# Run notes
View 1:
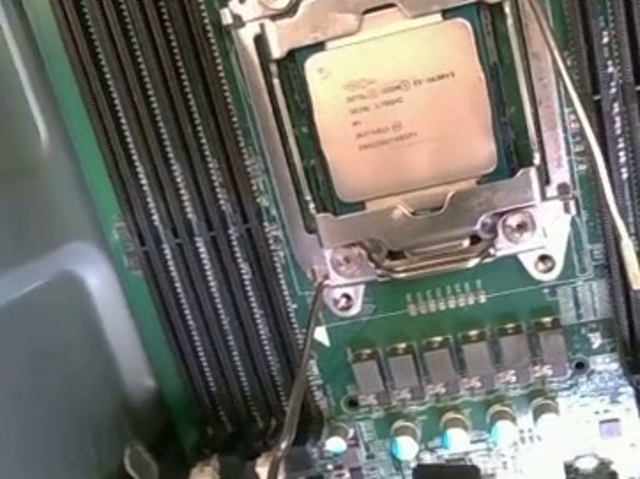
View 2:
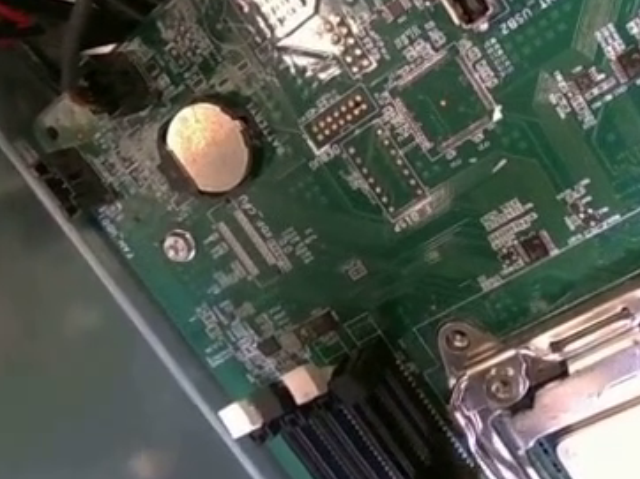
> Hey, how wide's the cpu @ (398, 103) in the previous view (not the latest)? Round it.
about 4 cm
